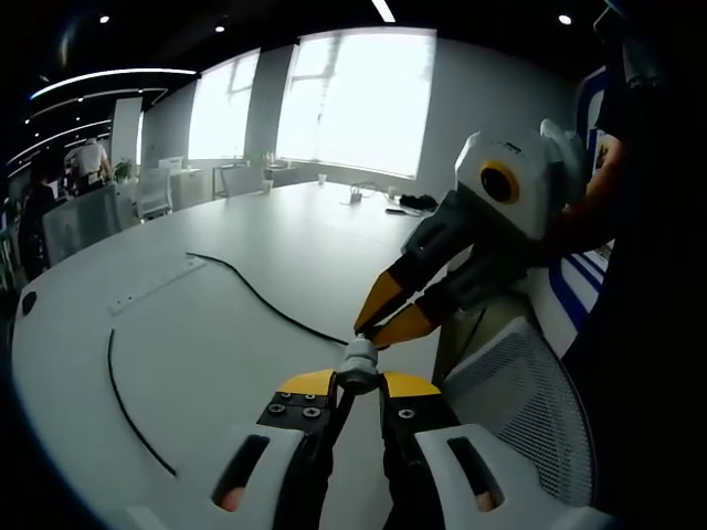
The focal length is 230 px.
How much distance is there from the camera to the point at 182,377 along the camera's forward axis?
24.0 cm

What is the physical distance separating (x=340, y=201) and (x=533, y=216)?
4.413ft

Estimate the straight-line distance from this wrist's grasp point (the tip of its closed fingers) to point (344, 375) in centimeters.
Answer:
1.4

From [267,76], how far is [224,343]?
379.3 cm

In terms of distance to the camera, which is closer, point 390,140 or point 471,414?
point 471,414

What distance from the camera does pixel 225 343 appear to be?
0.32 meters

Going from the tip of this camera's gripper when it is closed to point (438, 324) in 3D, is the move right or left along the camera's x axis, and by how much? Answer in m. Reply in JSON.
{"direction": "right", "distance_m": 0.050}

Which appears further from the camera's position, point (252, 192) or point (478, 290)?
point (252, 192)

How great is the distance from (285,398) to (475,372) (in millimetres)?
280

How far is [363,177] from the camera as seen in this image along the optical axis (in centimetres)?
254.5

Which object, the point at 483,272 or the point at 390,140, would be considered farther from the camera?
the point at 390,140

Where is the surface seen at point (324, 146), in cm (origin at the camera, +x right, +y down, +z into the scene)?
(-41.7, -152.2, 262.1)

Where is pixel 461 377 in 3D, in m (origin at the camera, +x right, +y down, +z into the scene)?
(0.149, 0.156, 0.287)

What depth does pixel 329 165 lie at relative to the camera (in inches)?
103.76

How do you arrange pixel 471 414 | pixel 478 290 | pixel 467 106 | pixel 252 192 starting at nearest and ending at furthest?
pixel 478 290
pixel 471 414
pixel 252 192
pixel 467 106

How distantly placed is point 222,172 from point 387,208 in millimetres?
1087

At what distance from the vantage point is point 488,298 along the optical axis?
0.462 feet

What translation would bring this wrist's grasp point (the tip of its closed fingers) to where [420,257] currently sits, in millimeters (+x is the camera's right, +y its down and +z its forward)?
(42, -66, 51)

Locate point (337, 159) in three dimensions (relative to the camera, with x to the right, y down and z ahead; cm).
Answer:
(-24.6, -132.5, 263.1)

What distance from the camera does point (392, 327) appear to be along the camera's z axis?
155 millimetres

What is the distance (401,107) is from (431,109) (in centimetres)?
34.3

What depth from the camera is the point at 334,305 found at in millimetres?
464

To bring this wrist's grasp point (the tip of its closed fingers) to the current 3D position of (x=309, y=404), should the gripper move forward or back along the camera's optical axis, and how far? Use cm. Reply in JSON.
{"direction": "back", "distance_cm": 3.7}

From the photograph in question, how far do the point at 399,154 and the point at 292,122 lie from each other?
1.55 meters

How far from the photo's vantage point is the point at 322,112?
8.004 feet

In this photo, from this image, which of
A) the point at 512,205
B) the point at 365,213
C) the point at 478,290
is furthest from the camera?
the point at 365,213

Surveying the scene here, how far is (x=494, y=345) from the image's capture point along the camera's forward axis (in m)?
0.26
